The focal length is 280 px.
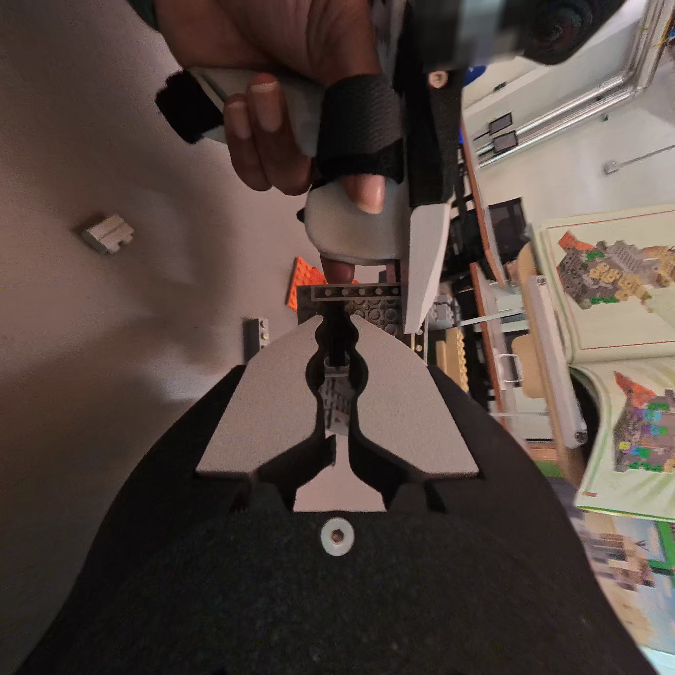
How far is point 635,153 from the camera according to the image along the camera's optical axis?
3574 mm

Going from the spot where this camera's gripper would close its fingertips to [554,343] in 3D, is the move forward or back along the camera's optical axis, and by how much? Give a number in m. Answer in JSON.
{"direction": "forward", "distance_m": 0.196}

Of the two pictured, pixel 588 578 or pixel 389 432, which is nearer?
pixel 588 578

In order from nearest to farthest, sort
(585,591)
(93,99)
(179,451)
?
(585,591) < (179,451) < (93,99)

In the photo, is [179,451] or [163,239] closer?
[179,451]

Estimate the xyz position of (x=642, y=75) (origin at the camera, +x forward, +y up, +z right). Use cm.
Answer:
(337.4, 312.7, 363.8)

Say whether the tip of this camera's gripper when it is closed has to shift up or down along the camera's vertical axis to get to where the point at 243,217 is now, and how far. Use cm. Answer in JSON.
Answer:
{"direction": "up", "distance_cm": 7.6}

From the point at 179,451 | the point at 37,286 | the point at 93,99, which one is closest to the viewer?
the point at 179,451

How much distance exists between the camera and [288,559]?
4.7cm

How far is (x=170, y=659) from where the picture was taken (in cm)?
3.7

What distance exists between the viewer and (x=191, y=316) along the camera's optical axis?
0.510ft

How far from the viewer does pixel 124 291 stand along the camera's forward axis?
5.18 inches

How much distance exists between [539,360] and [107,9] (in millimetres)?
474

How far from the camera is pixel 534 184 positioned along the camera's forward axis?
13.606 feet

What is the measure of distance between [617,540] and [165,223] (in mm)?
593

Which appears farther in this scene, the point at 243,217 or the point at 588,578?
the point at 243,217

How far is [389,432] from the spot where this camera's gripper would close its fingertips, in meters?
0.080

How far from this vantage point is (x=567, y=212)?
12.732 feet

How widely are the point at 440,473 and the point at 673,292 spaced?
467mm

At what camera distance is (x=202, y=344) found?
158mm

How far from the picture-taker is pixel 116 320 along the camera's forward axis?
127 millimetres

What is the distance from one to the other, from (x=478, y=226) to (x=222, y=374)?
191.2cm

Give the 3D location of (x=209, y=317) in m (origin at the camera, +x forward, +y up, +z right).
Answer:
(0.164, 0.012, -0.074)

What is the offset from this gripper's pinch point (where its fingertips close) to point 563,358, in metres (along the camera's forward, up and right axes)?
(0.192, -0.033, 0.268)

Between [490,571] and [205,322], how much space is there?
160 mm

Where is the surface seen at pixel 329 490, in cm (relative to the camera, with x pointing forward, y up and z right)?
(22.1, -11.9, -0.6)

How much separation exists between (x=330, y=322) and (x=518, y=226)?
109.31 inches
